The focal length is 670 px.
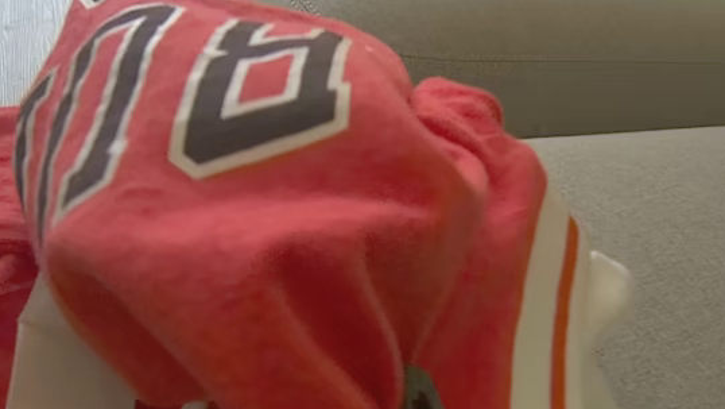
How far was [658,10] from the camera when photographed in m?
0.599

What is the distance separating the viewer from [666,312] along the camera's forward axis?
279 millimetres

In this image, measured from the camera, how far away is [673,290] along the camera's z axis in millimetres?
292

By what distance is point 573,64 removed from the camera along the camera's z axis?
532 mm

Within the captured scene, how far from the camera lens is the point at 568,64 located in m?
0.530

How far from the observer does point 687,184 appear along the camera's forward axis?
1.216 ft

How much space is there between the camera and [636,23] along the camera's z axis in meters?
0.575

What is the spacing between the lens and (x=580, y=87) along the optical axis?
534mm

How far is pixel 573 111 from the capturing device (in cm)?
53.4
